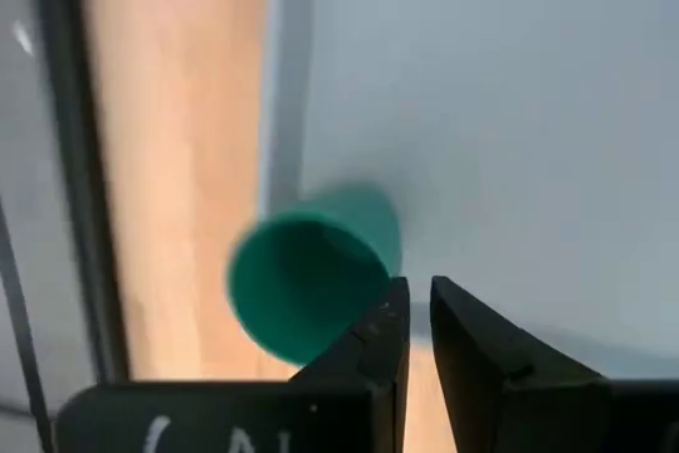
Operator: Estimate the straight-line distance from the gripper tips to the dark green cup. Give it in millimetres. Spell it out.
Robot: One hundred twenty-eight millimetres.
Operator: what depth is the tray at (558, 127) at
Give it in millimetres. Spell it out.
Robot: Two hundred nineteen millimetres.
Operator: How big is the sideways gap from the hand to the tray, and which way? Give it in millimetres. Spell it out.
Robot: Eighty-five millimetres to the right.
